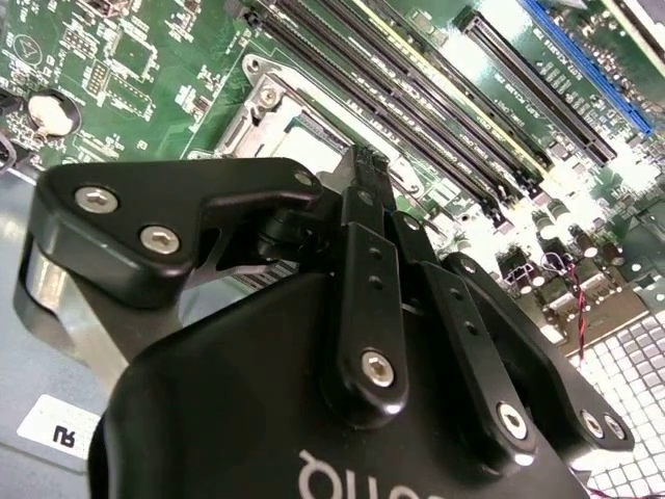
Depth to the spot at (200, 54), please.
The depth is 18.0 cm.
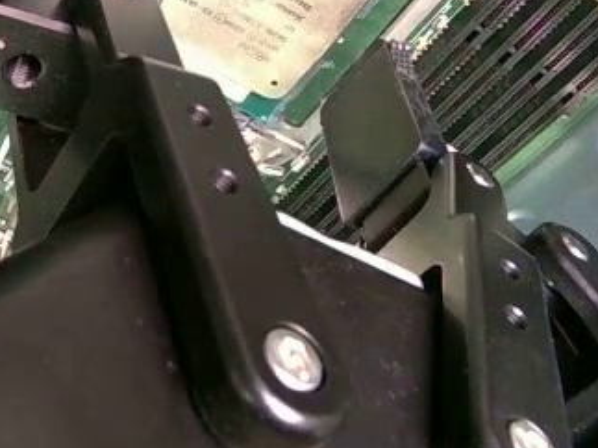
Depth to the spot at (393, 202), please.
The depth is 13.5 cm.
